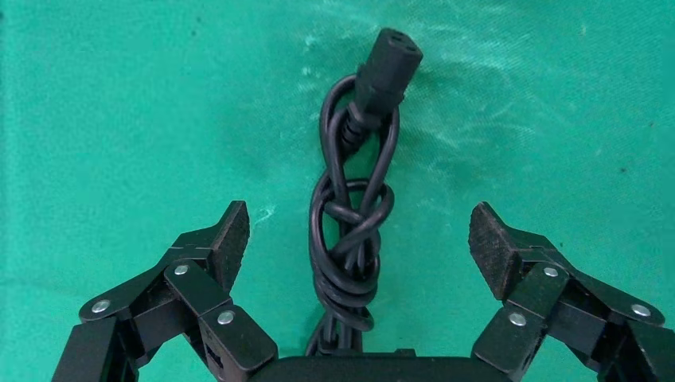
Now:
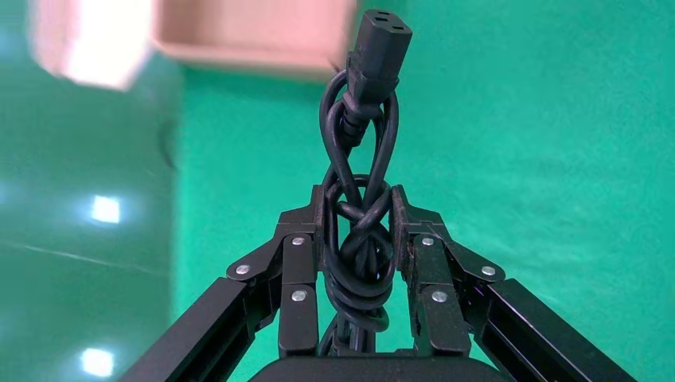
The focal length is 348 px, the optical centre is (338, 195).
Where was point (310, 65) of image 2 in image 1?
out of view
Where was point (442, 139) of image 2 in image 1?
out of view
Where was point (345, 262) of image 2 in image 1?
moved
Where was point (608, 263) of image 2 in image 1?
[549, 84]
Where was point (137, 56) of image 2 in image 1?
out of view
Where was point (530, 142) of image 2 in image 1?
out of view
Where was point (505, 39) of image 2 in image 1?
out of view
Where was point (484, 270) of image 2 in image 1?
on the gripper
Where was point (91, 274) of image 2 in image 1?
out of view
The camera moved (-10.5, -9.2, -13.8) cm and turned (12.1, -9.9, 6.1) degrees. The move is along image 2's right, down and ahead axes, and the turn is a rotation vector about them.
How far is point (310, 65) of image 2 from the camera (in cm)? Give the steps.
Match in image 1: out of view, so can't triangulate
Depth ≈ 31.6 cm
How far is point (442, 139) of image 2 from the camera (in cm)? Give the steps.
Match in image 1: out of view, so can't triangulate
Depth ≈ 31.7 cm
